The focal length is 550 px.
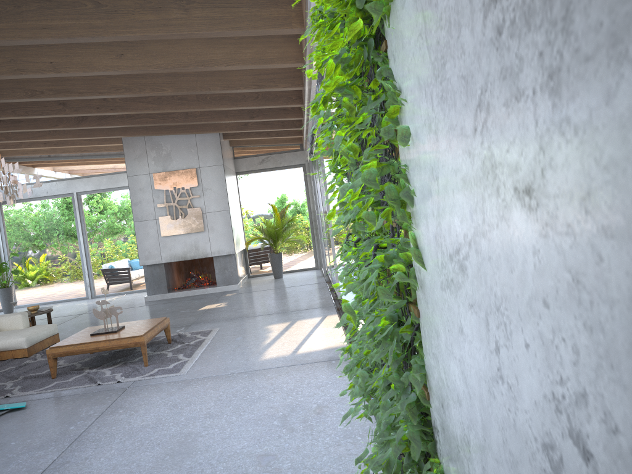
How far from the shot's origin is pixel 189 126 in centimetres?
1095

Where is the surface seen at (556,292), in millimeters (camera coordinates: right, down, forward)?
(251, 58, 572)

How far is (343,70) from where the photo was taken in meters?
1.63

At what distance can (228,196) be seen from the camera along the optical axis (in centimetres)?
1163

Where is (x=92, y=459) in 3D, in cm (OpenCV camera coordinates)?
(-146, 145, 357)

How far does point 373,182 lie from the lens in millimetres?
1280

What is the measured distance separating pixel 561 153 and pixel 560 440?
1.05ft

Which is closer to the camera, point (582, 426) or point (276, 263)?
point (582, 426)

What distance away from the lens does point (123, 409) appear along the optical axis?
14.8 feet

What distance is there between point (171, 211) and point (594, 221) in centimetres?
1160

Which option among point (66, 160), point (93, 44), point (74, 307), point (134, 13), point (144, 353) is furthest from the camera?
point (66, 160)

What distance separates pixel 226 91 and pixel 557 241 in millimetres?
7394

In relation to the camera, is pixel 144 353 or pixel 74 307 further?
pixel 74 307

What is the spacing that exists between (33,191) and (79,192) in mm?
1112

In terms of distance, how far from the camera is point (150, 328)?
6191 millimetres

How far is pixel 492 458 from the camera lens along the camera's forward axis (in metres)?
0.88

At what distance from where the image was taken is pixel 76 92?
741 centimetres

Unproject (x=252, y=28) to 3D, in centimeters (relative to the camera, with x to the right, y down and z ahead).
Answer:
(-60, -195, 512)

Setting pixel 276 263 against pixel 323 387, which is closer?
pixel 323 387

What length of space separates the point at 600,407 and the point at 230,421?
146 inches

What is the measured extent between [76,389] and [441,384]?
16.6 ft

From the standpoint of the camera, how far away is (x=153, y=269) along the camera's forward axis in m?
11.8

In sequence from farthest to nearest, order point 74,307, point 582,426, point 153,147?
point 74,307 → point 153,147 → point 582,426
